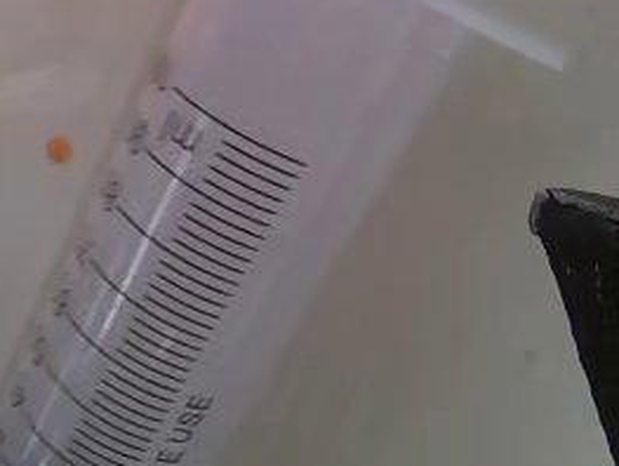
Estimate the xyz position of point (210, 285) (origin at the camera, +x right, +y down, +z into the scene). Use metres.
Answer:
(-0.014, 0.007, 0.132)

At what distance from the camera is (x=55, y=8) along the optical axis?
15.7 cm

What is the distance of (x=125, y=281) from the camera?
0.437 feet

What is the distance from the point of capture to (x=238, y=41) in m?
0.12

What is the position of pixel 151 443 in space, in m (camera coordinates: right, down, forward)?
(-0.024, 0.032, 0.145)

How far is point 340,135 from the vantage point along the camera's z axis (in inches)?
4.99

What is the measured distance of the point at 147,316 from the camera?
134 millimetres

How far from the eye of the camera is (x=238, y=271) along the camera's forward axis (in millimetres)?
131

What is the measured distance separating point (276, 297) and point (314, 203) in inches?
0.73

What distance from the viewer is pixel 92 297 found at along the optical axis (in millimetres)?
137

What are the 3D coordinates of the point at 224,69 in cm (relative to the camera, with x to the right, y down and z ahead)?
(-1.1, -2.1, 12.2)

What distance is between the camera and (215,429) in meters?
0.15

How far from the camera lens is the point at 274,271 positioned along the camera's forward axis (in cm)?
13.5
